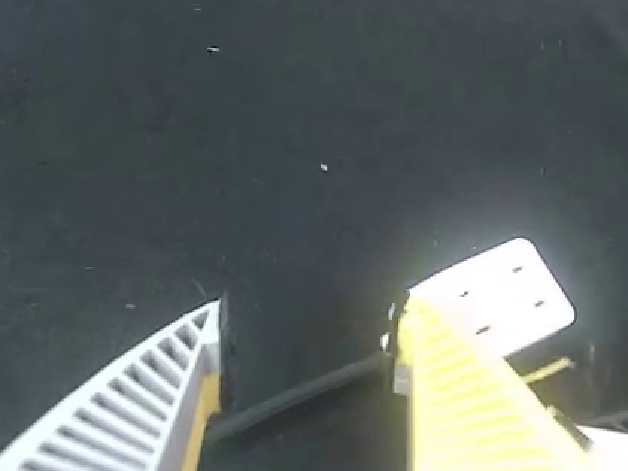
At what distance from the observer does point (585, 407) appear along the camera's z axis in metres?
0.216

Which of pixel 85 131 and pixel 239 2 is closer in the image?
pixel 85 131

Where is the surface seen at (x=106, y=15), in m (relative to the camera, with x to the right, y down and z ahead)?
(-0.078, -0.083, 0.250)

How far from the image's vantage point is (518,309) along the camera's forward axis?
0.674 ft

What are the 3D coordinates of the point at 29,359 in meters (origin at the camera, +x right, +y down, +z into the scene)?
(-0.079, 0.035, 0.189)

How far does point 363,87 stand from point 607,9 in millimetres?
132

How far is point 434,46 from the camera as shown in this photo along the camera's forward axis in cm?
27.6

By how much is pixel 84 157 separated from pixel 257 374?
9.1 centimetres

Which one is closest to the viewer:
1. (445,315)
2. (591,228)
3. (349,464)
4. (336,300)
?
(445,315)

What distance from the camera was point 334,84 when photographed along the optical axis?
0.257m

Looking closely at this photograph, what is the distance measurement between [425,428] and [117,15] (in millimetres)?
214

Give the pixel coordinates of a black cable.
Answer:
(293, 400)

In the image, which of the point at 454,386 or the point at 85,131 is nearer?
the point at 454,386

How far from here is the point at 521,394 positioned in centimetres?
9.5

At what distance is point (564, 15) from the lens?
0.985ft

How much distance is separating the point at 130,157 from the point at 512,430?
0.168 metres

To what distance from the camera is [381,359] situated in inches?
8.25

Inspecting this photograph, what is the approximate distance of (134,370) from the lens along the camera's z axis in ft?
0.330
